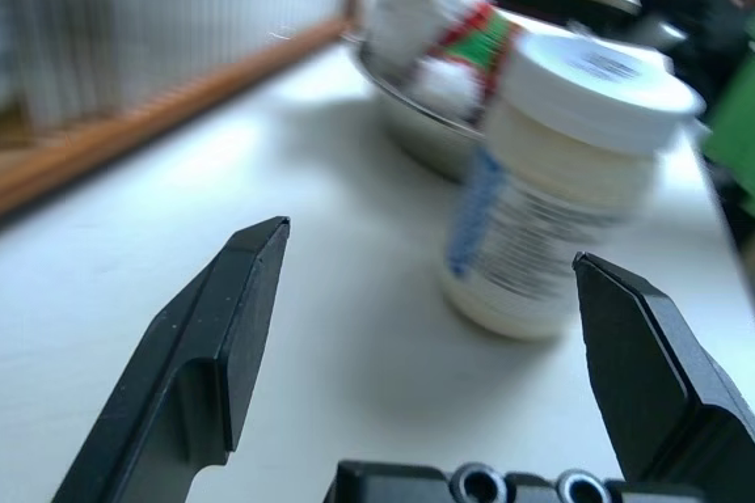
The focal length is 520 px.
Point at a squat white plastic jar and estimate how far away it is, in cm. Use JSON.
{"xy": [582, 117], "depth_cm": 17.9}
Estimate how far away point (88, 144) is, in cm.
24.9
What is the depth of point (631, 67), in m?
0.20
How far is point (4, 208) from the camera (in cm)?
22.8
